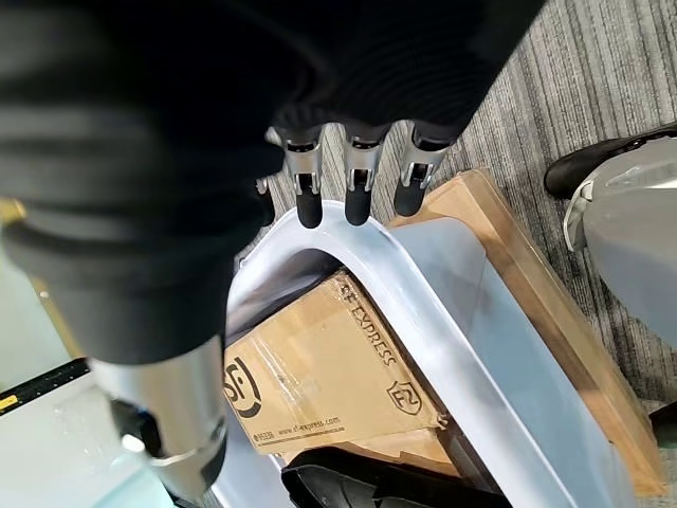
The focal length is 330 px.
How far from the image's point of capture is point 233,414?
478mm

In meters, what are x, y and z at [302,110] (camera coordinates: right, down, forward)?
(-0.004, -0.034, 0.070)

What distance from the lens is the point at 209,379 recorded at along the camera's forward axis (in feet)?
0.241

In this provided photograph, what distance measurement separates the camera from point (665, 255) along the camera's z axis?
7.64 inches

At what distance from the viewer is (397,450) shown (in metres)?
0.331

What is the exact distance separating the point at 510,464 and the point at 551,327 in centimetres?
31.1

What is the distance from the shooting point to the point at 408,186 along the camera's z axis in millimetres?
148

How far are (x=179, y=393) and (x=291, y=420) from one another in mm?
323

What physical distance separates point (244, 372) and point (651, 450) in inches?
21.65

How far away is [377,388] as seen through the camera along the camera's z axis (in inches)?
10.87

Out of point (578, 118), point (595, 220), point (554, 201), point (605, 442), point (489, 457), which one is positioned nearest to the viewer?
point (489, 457)

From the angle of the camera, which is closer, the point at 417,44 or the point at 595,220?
the point at 417,44

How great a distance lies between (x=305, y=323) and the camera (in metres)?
0.298

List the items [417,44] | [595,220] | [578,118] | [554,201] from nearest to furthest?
[417,44] → [595,220] → [578,118] → [554,201]

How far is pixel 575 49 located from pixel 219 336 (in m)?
0.625

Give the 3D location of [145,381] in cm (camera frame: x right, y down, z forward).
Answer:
(-3.5, 2.2, 6.6)

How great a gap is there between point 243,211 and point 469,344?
164 mm

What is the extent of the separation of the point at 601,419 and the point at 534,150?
0.392 metres

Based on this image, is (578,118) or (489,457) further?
(578,118)

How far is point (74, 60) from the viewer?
0.039 metres

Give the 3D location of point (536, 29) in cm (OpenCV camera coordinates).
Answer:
(30.6, -34.5, 46.9)

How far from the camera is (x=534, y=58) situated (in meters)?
0.482

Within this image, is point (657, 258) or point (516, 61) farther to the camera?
point (516, 61)
